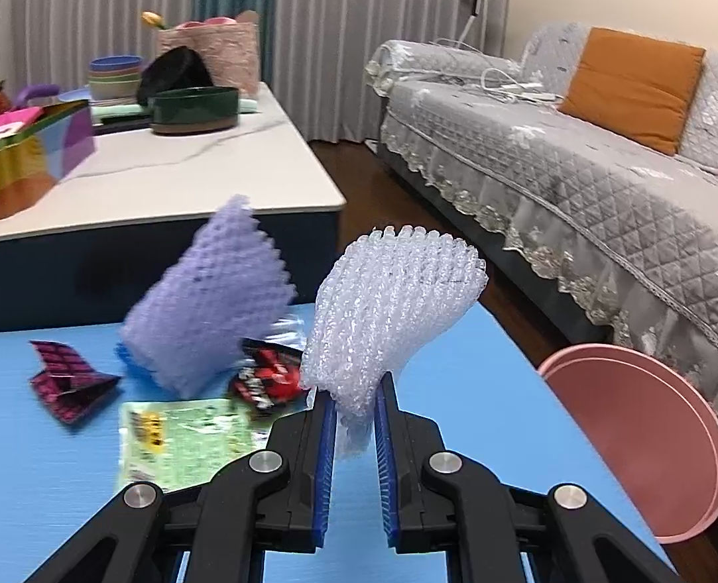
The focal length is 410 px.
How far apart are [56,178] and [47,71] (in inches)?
75.93

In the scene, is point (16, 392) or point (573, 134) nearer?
point (16, 392)

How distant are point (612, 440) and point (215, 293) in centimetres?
49.2

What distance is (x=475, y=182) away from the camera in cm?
101.5

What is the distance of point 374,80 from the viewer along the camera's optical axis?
152.2 centimetres

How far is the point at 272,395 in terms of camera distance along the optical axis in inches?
10.18

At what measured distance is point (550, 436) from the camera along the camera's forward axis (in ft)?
0.855

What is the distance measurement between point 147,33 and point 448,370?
2094 mm

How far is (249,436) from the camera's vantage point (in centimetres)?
24.6

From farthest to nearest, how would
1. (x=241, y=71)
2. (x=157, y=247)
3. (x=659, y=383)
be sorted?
(x=241, y=71)
(x=659, y=383)
(x=157, y=247)

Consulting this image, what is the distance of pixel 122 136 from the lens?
51.4cm

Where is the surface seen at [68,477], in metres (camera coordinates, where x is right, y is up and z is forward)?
(-0.185, -0.121, 0.192)

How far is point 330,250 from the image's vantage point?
34.2cm

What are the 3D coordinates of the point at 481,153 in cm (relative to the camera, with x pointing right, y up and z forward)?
(31.5, 35.3, 97.2)

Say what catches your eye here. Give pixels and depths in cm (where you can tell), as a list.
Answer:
- bin (642,433): 39.3 cm
- dark pink wrapper (69,387): 23.5 cm
- white foam net sleeve (390,314)
- purple foam net (211,307)
- green printed packet (185,440): 23.5 cm

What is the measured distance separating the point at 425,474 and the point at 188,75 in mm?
713

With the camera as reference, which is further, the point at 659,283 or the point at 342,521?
the point at 659,283

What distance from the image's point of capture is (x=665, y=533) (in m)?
0.296
